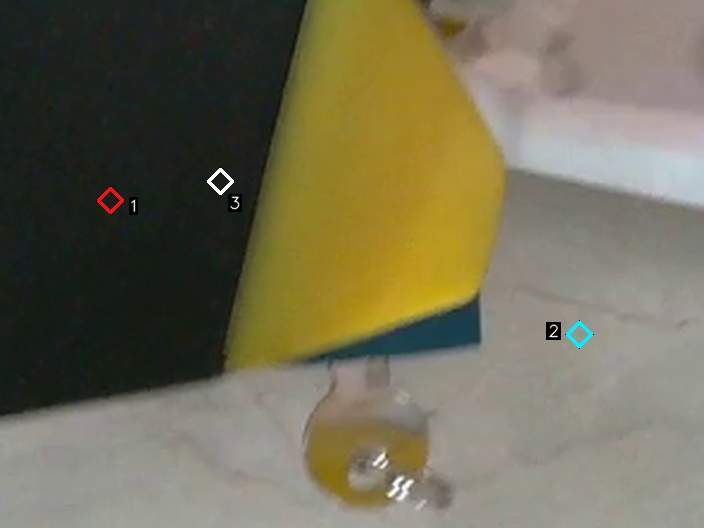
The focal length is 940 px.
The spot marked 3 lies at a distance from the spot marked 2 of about 127mm.
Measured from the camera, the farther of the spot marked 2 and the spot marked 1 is the spot marked 2.
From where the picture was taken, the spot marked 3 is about 66mm away.
